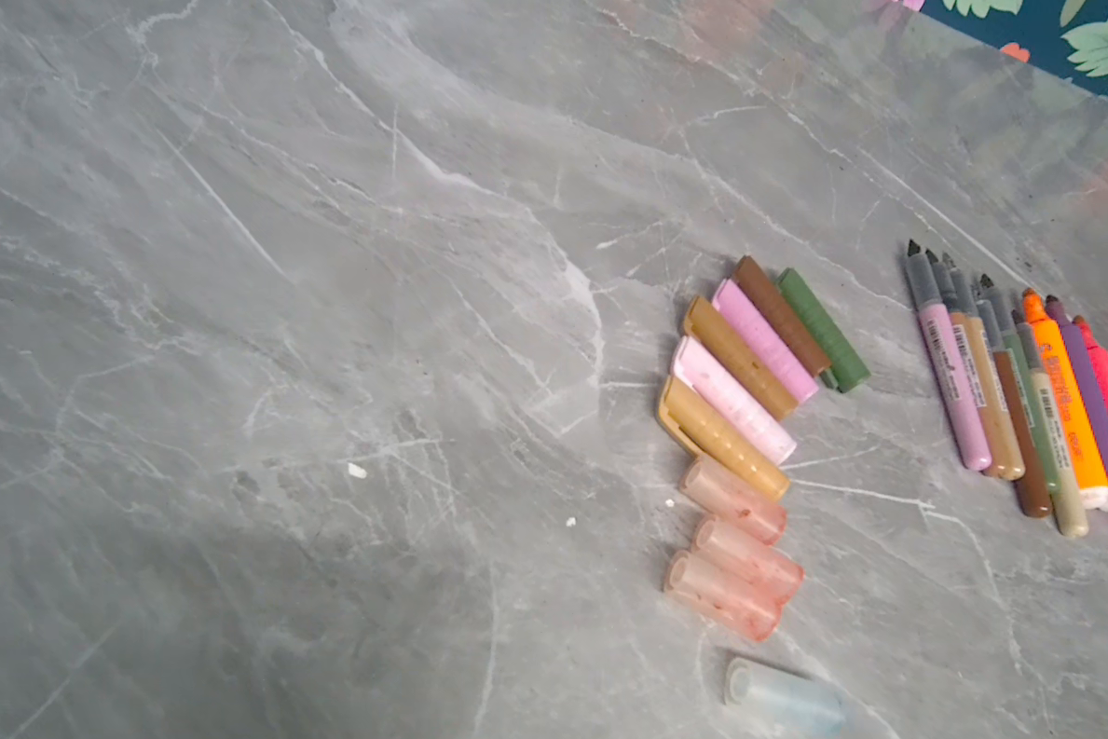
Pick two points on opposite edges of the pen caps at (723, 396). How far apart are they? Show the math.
Real size ≈ 5.7 cm
Opposite edges: (677, 348), (785, 460)
Apparent size = √((785 − 677)² + (460 − 348)²) = 156 px
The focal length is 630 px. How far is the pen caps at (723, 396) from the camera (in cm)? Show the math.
Distance = focal length × real size ÷ apparent size = 630 × 5.7 ÷ 156 = 23.0 cm
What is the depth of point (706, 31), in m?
0.358
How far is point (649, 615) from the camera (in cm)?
20.6
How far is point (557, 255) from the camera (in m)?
0.251
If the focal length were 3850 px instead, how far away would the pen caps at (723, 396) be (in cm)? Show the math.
Distance = focal length × real size ÷ apparent size = 3850 × 5.7 ÷ 156 = 140.7 cm
